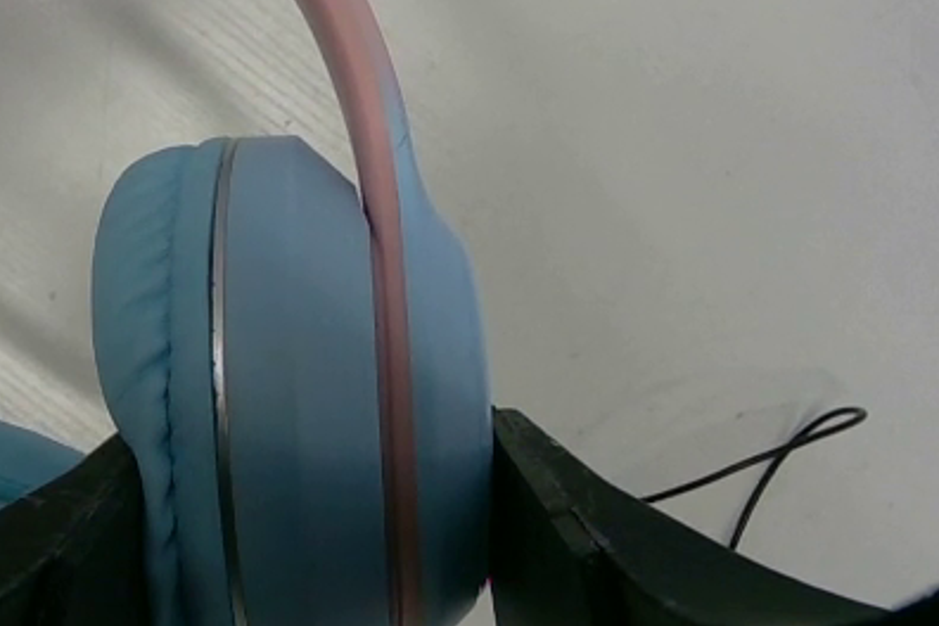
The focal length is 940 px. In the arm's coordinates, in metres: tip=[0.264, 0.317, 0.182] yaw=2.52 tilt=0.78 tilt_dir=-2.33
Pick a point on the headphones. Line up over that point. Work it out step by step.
Headphones: pixel (290, 340)
Going straight down, the gripper lands at: (333, 421)
Offset right in the picture ≈ -0.009 m
Offset up in the picture ≈ 0.017 m
Picture right, in the arm's axes = (cos(yaw), sin(yaw)) = (cos(2.52), sin(2.52)) = (-0.813, 0.582)
Picture up, in the arm's axes = (-sin(yaw), cos(yaw)) = (-0.582, -0.813)
Move = offset right * picture right + offset up * picture up = -0.009 * (-0.813, 0.582) + 0.017 * (-0.582, -0.813) = (-0.003, -0.019) m
Target = tip + move = (0.264, 0.317) + (-0.003, -0.019) = (0.261, 0.298) m
Distance to move = sqrt((-0.003)^2 + (-0.019)^2) = 0.019 m
Lined up to begin with (within 0.02 m)? 0.019 < 0.02, so yes
